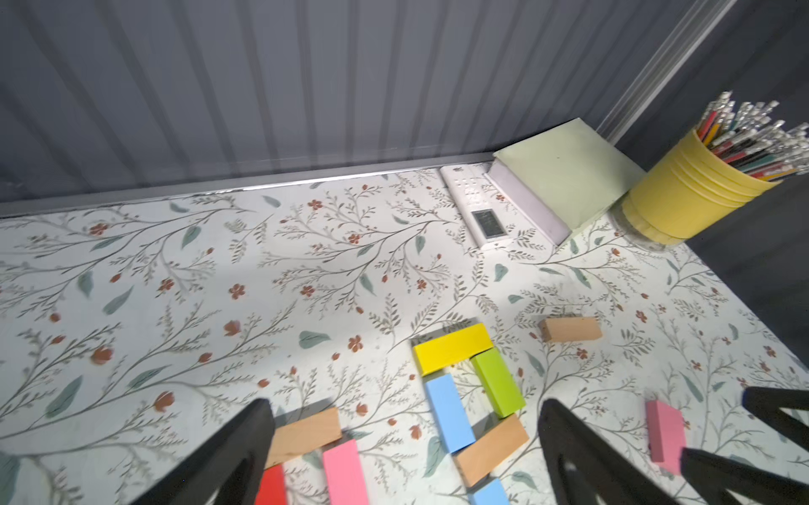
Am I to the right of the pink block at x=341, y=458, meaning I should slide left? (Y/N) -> Y
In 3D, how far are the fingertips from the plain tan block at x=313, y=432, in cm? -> 19.7 centimetres
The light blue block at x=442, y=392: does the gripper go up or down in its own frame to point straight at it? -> down
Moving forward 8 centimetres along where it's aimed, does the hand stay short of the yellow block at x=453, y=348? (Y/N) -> Y
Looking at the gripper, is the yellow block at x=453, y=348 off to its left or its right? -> right
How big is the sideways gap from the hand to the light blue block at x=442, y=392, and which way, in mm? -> 39 millimetres to the right
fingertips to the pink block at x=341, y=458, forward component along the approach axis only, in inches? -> 3.1 inches
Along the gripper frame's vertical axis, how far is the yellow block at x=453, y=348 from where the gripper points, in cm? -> 14.2 centimetres down
